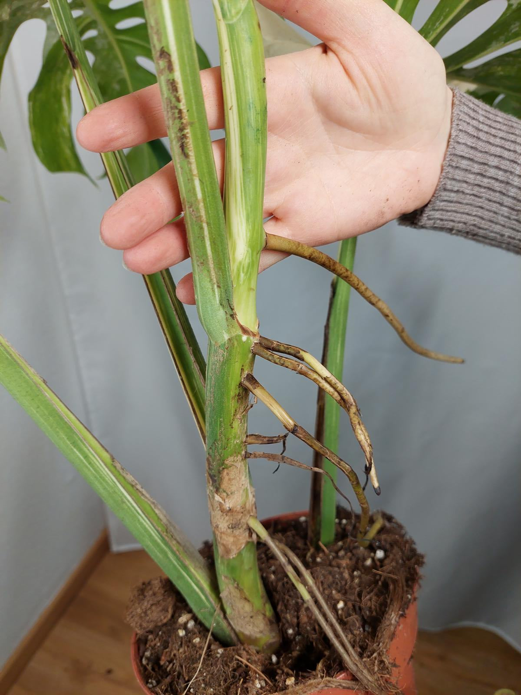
Which one is more in the foreground, the leaf with fenestration at (54, 114) or the brown aerial root at (357, 288)? Use a full sentence.
Answer:
Measured from the camera, the closer of the leaf with fenestration at (54, 114) and the brown aerial root at (357, 288) is the brown aerial root.
Along the viewing direction, how far away is the green stalk at (329, 406)? Answer in inches. Use a full sentence.
Answer:
From the lens, the green stalk at (329, 406) is about 16 inches away.
How far is it from the leaf with fenestration at (54, 114) over to the green stalk at (329, 406)? Answer in inches. Use a full sentence.
Answer:
A straight line from the leaf with fenestration at (54, 114) to the green stalk at (329, 406) would be 9 inches long.
What's the depth of the point at (312, 287) in this frame? Answer in inches. Use a full sentence.
Answer:
The point at (312, 287) has a depth from the camera of 23 inches.
what's the real distance the point at (90, 3) to the brown aerial root at (357, 288)
Answer in inches. Use a full sentence.
Answer:
Measured in 3D, the distance from the point at (90, 3) to the brown aerial root at (357, 288) is 9 inches.
Can you tell how far the point at (90, 3) is from the camera? Answer in inches. Use a full sentence.
Answer:
Relative to the camera, the point at (90, 3) sits at a depth of 16 inches.
